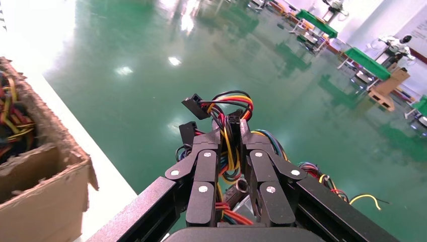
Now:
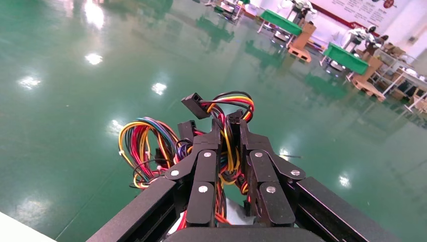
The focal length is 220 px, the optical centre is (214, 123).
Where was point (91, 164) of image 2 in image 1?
[157, 151]
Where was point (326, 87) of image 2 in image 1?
[406, 143]
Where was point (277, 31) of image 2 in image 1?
[360, 71]
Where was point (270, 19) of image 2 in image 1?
[354, 58]
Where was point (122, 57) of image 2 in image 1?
[203, 66]
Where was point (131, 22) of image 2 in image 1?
[215, 36]
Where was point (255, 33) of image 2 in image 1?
[334, 68]
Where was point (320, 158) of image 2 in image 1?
[380, 219]
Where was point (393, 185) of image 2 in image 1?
out of view
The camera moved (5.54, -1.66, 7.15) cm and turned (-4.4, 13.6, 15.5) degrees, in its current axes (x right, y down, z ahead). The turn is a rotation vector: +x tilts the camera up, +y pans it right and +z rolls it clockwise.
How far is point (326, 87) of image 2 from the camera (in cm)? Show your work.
Same point in image 1: (406, 143)
Lens distortion: small
Without the rotation = (406, 143) rotated by (4.4, -13.6, -15.5) degrees = (326, 86)
Shift in y = 86 - 87 = -1 px, too small to triangulate
Estimated depth ≈ 434.9 cm
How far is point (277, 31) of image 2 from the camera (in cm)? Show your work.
Same point in image 1: (360, 71)
Lens distortion: small
Without the rotation = (360, 71) rotated by (4.4, -13.6, -15.5) degrees = (278, 32)
Shift in x = 278 - 277 = 1 px, too small to triangulate
Estimated depth ≈ 611.8 cm
